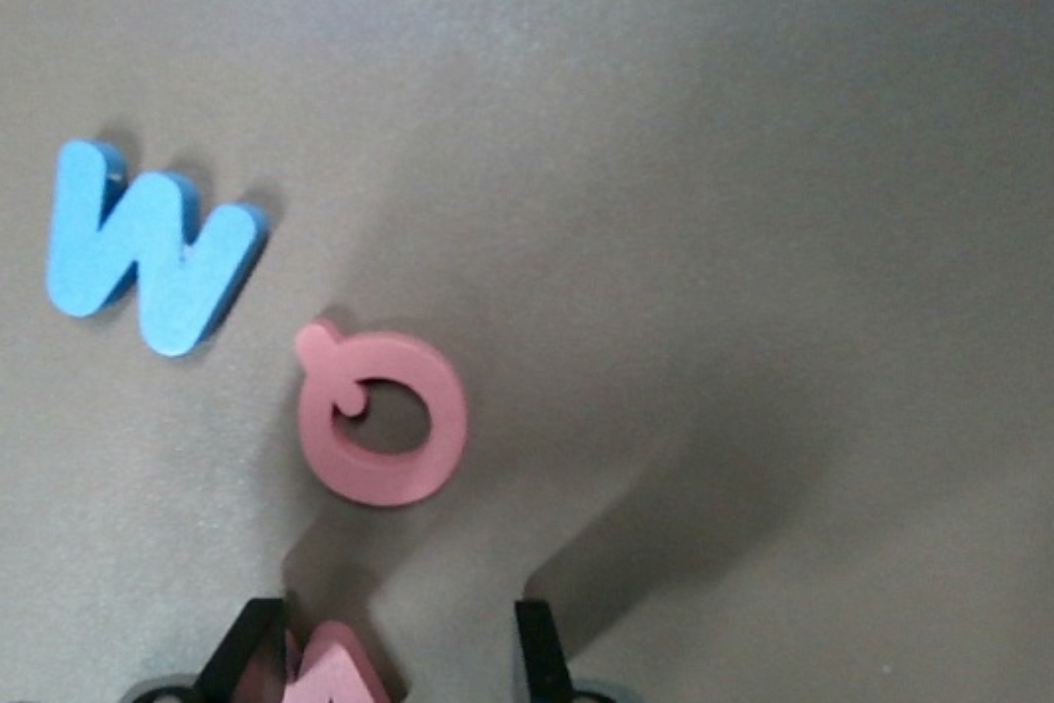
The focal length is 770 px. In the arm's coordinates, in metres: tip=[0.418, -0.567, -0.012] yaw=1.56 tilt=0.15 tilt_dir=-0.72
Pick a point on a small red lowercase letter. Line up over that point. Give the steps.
Small red lowercase letter: pixel (328, 678)
Where the gripper would land: (396, 663)
Gap right in the picture ≈ -0.011 m
Gap up in the picture ≈ 0.004 m
Picture right, in the arm's axes = (cos(yaw), sin(yaw)) = (cos(1.56), sin(1.56)) = (0.011, 1.000)
Picture up, in the arm's axes = (-sin(yaw), cos(yaw)) = (-1.000, 0.011)
Move = gap right * picture right + gap up * picture up = -0.011 * (0.011, 1.000) + 0.004 * (-1.000, 0.011) = (-0.004, -0.011) m
Target = tip + move = (0.418, -0.567) + (-0.004, -0.011) = (0.414, -0.578) m
Distance to move = sqrt((-0.004)^2 + (-0.011)^2) = 0.012 m
Lined up to begin with (within 0.02 m)? 0.012 < 0.02, so yes
